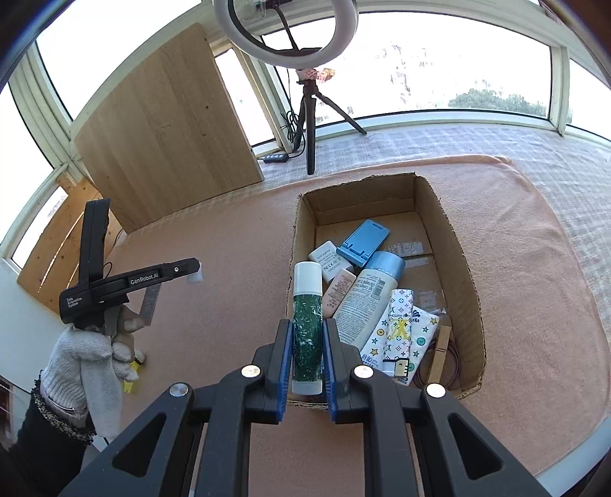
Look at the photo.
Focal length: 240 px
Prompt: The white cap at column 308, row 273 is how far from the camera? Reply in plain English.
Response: Roughly 12.8 cm.

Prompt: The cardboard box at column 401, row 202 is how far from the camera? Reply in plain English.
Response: Roughly 30.5 cm.

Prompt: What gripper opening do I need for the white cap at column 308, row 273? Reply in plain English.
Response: 1.5 cm

